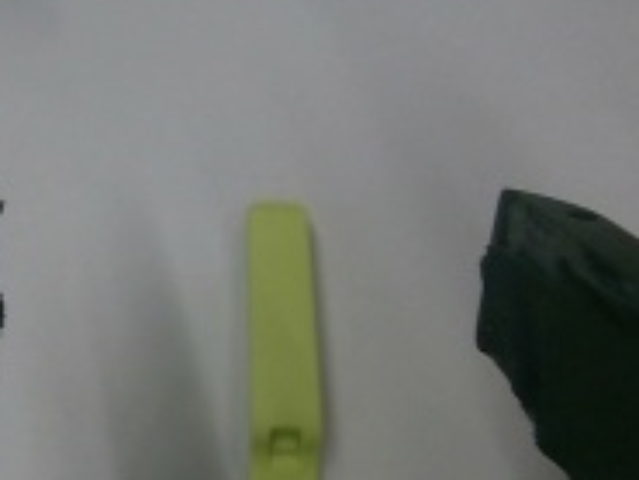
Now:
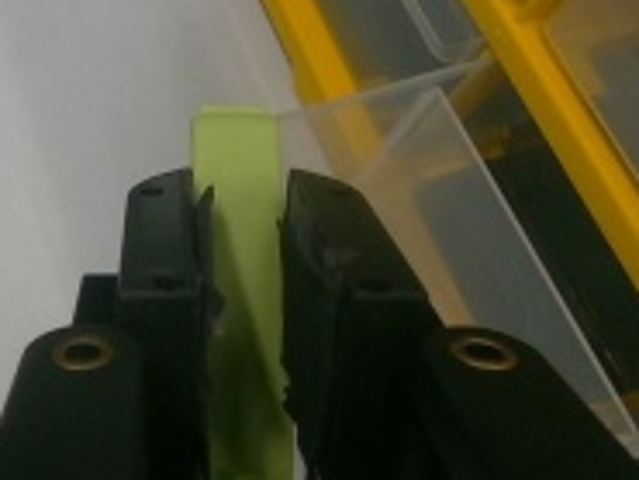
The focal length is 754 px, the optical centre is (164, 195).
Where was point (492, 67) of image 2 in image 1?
out of view
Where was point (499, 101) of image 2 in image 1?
out of view
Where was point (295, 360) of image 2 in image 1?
on the gripper
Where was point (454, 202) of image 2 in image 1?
out of view
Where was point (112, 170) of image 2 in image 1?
out of view
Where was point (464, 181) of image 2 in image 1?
out of view
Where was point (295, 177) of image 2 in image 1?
on the gripper
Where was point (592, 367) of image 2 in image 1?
out of view
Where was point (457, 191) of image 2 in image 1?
out of view
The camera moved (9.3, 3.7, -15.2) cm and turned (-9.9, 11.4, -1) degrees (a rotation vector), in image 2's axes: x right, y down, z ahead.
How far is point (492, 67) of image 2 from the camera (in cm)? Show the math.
Same point in image 1: out of view, so can't triangulate
Depth ≈ 23.6 cm
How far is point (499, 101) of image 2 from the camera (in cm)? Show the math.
Same point in image 1: out of view, so can't triangulate
Depth ≈ 24.3 cm
